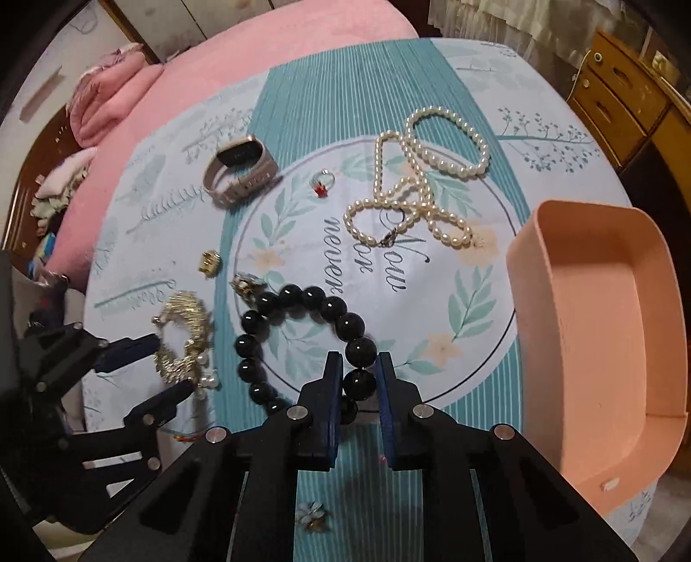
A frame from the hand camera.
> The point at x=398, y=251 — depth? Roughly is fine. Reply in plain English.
From where the picture was taken, the point at x=398, y=251 is about 16 cm away.
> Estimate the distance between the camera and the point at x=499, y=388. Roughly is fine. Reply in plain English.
In this image, the depth of the point at x=499, y=388 is roughly 13 cm.
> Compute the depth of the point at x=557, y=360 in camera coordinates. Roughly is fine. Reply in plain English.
The camera's distance to the point at x=557, y=360 comes out to 9 cm.
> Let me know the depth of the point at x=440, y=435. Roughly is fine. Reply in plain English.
Relative to the camera, the point at x=440, y=435 sits at a depth of 7 cm.
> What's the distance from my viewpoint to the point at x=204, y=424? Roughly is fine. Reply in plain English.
The range from the camera to the point at x=204, y=424 is 16 cm.
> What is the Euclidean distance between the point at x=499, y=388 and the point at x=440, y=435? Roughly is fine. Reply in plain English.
Going straight from the point at x=499, y=388 to the point at x=440, y=435 covers 9 cm.
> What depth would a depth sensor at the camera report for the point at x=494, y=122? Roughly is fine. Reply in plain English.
Seen from the camera, the point at x=494, y=122 lies at a depth of 17 cm.
